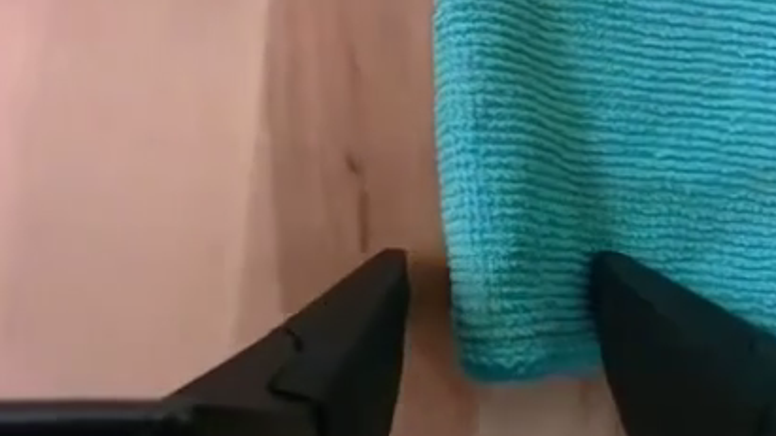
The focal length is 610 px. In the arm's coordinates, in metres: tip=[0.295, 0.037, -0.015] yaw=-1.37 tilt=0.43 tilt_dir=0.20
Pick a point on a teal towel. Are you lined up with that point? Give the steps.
Teal towel: at (744, 2)
Where the gripper would land: (510, 282)
Offset right in the image ≈ 0.043 m
Offset up in the image ≈ 0.050 m
Image right, in the arm's axes = (cos(yaw), sin(yaw)) = (cos(-1.37), sin(-1.37)) = (0.199, -0.980)
Image up, in the arm's axes = (-sin(yaw), cos(yaw)) = (0.980, 0.199)
Move = offset right * image right + offset up * image up = 0.043 * (0.199, -0.980) + 0.050 * (0.980, 0.199) = (0.058, -0.032) m
Target = tip + move = (0.295, 0.037) + (0.058, -0.032) = (0.353, 0.005) m
Distance to move = sqrt(0.058^2 + (-0.032)^2) = 0.066 m
Lined up (within 0.02 m)? 0.066 >= 0.02, so no
